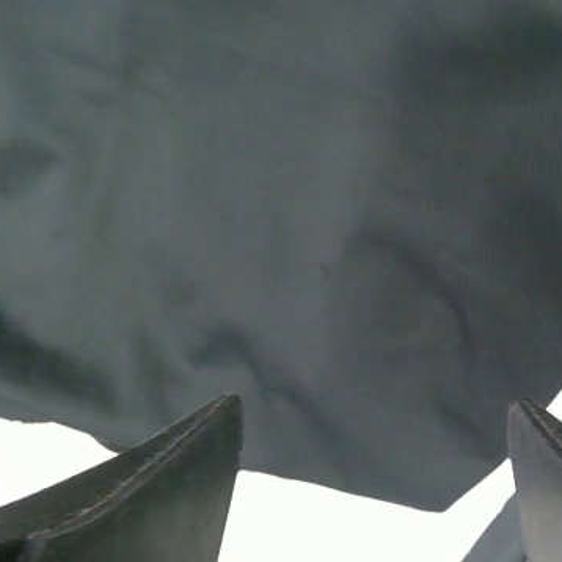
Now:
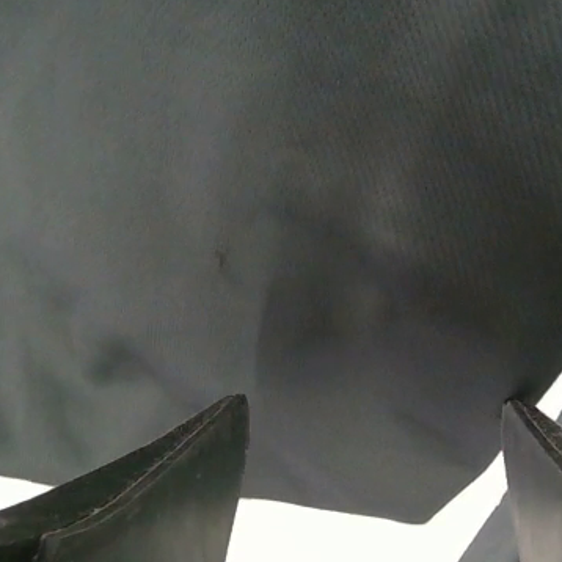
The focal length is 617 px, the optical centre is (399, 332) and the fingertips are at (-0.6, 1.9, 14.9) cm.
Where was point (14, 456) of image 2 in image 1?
[117, 421]
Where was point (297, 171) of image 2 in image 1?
[394, 214]
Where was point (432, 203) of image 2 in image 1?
[492, 245]
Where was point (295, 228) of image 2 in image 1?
[387, 254]
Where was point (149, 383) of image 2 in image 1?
[243, 368]
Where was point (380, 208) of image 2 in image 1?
[454, 246]
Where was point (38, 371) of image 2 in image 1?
[149, 351]
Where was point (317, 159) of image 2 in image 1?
[411, 207]
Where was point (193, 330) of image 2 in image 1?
[294, 326]
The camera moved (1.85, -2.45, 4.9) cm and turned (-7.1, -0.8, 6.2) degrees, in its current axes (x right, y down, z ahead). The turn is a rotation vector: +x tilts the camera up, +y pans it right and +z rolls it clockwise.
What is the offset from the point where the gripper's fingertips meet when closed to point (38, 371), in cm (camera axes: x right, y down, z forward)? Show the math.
Match in image 1: (149, 351)
Lens distortion: small
Corrected for the turn = (149, 351) rotated by (7.1, 0.8, -6.2) degrees = (158, 301)
Parallax in x = 158 - 38 = 120 px
Pixels from centre = 158 - 399 = -241 px
Depth = (focal length * move right - pixels from centre * move ahead) / parallax = (617 * 1.85 - (-241) * 4.9) / 120 = (1141.45 - (-1180.9)) / 120 = 2322.35 / 120 = 19.4 cm
Right of the camera = (x - centre x) * depth / focal length = (38 - 399) * 19.4 / 617 = -11.4 cm
Down from the camera = (y - centre y) * depth / focal length = (371 - 332) * 19.4 / 617 = 1.2 cm
Offset = (right, down, depth) - fingertips = (-11.4, 1.2, 19.4) - (-0.6, 1.9, 14.9) = (-10.8, -0.7, 4.5) cm
Between the fingers? no
